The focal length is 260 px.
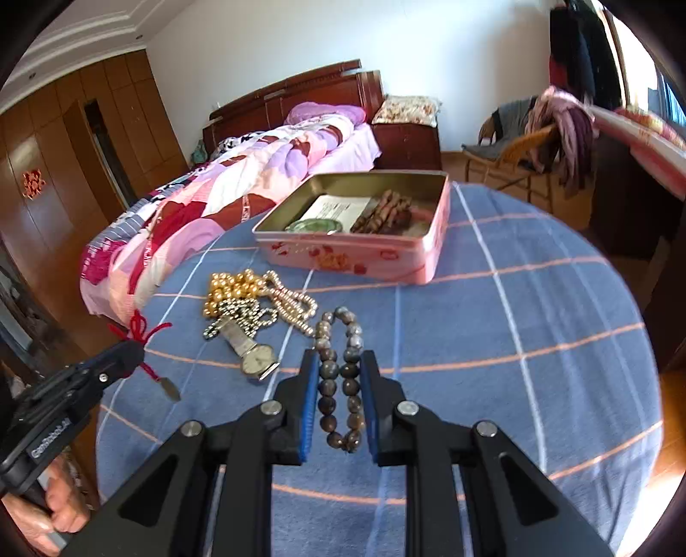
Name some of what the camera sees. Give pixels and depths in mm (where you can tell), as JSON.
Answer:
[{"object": "open pink tin", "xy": [355, 253], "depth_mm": 235}, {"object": "silver bead chain", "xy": [240, 319]}, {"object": "paper card", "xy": [338, 210], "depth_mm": 355}, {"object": "small pendant", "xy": [167, 389]}, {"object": "green bangle", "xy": [312, 226]}, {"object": "blue checked tablecloth", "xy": [514, 321], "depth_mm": 167}]

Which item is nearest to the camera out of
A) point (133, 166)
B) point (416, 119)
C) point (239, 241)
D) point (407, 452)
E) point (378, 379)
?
point (407, 452)

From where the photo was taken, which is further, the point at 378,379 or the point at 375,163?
the point at 375,163

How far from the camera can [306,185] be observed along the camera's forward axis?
0.359 metres

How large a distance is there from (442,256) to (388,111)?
2038 mm

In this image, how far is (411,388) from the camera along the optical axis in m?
0.159

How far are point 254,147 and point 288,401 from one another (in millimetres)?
1676

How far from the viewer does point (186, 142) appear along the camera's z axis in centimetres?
269.3

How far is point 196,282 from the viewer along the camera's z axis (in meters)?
0.318

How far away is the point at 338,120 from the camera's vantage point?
4.925 ft

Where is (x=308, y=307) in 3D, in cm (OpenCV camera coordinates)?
(-2.4, 1.3, 23.9)

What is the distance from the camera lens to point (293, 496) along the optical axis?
120 mm

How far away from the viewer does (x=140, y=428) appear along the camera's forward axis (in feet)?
0.547

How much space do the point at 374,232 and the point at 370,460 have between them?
0.677 ft

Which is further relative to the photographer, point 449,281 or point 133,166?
point 133,166

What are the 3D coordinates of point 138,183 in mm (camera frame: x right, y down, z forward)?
(-2361, -1313, 2305)

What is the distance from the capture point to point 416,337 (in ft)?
0.615

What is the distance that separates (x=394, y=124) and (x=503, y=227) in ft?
6.338
